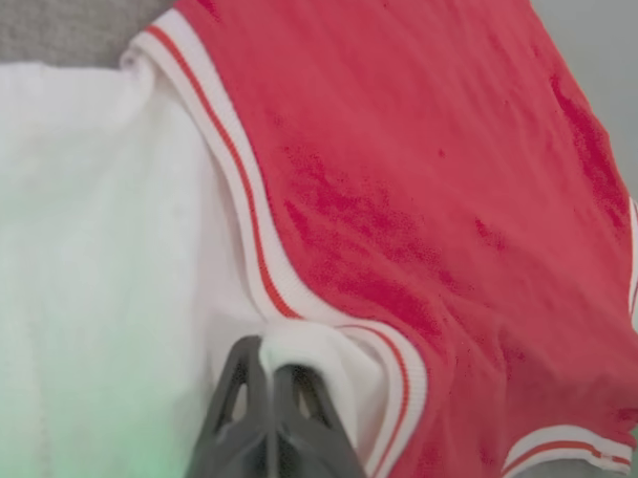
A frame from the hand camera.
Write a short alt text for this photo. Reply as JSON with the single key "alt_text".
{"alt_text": "A gripper pinching white fabric beside a red garment with striped white trim"}
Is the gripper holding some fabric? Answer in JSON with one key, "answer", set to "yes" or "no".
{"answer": "yes"}
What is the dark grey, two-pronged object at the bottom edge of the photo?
It is the gripper that the camera is mounted with.
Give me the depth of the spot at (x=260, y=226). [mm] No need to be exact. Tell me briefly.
Somewhere near 135 mm.
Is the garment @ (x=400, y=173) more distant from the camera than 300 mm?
No
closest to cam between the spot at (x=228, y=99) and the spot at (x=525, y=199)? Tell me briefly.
The spot at (x=228, y=99) is in front.
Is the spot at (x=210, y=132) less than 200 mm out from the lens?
Yes
